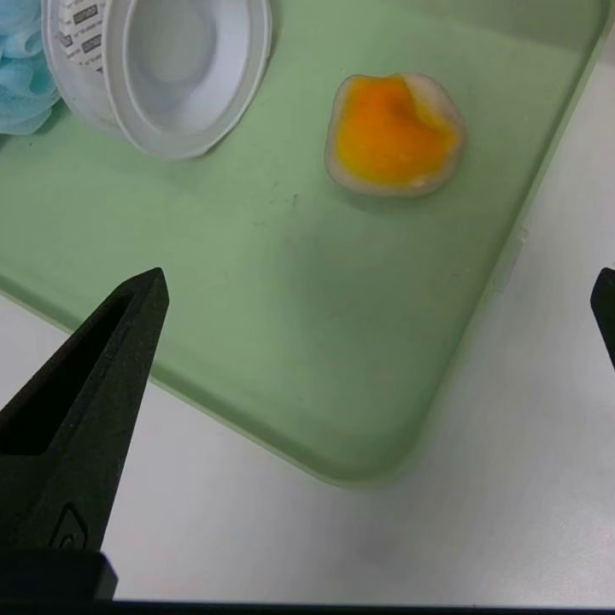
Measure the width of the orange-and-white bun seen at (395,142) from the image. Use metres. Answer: 0.060
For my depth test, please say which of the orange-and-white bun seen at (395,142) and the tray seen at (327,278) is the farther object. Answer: tray
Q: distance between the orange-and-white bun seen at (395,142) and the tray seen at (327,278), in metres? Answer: 0.074
